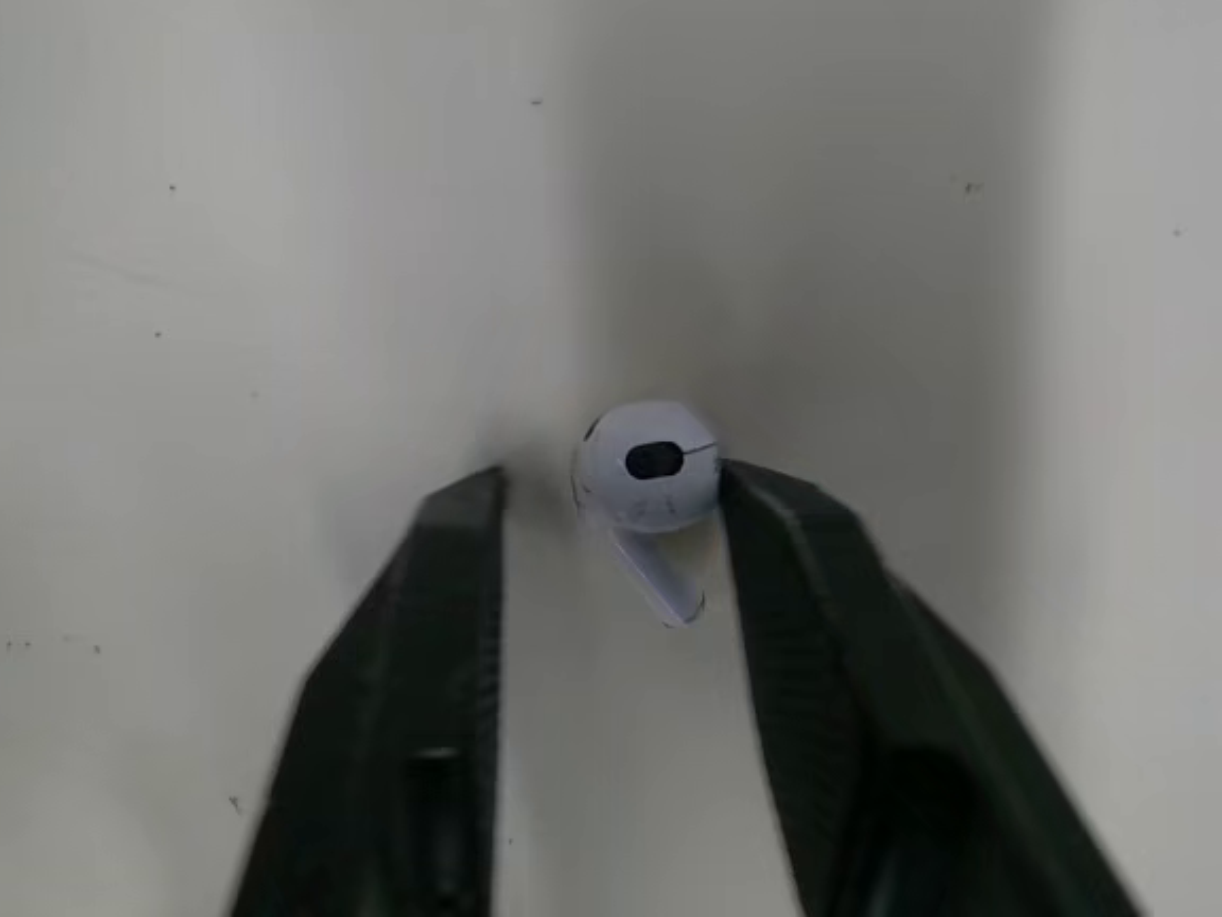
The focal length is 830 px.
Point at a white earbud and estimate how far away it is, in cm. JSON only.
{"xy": [643, 465], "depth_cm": 9.7}
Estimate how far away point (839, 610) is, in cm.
6.9
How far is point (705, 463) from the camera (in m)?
0.097
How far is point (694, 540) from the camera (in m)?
0.104
